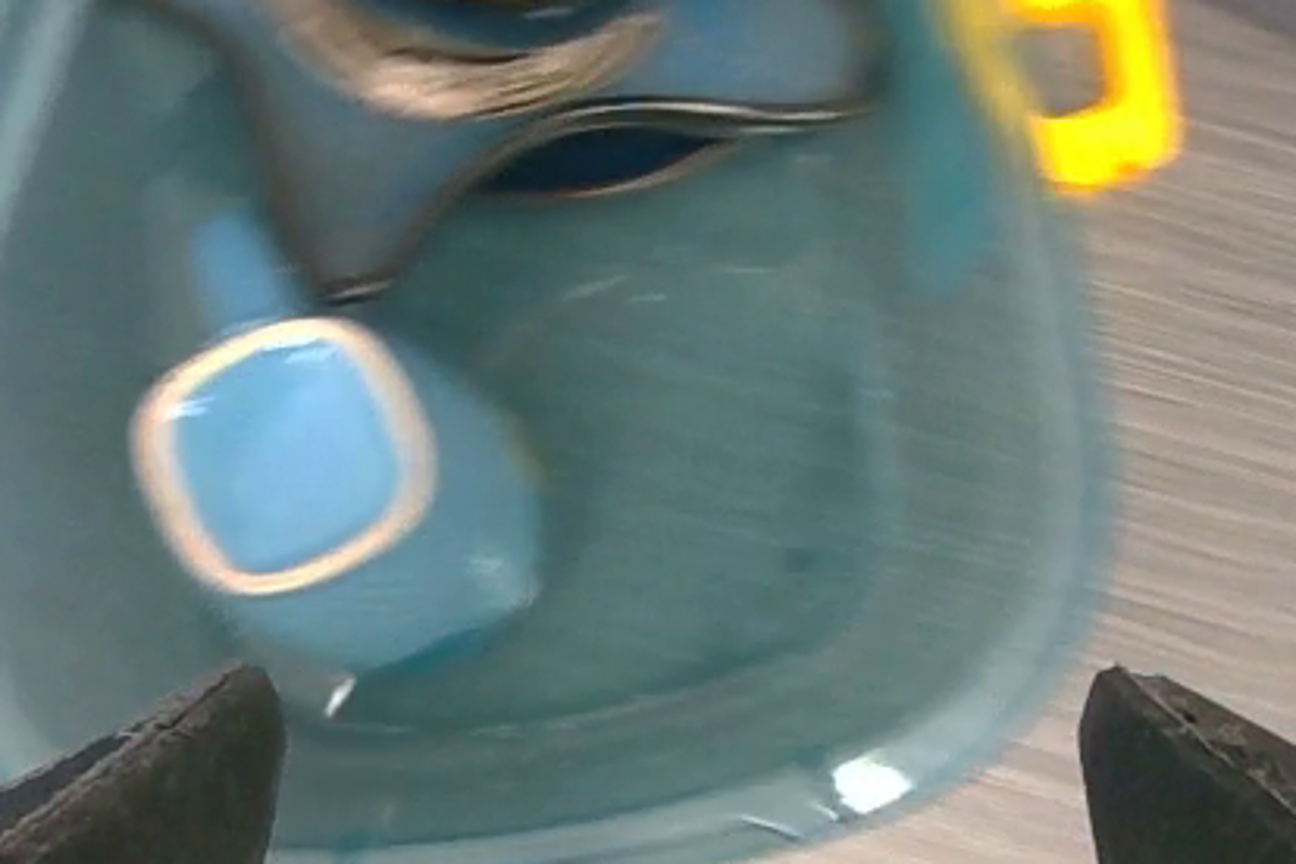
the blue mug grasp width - 2.4 inches
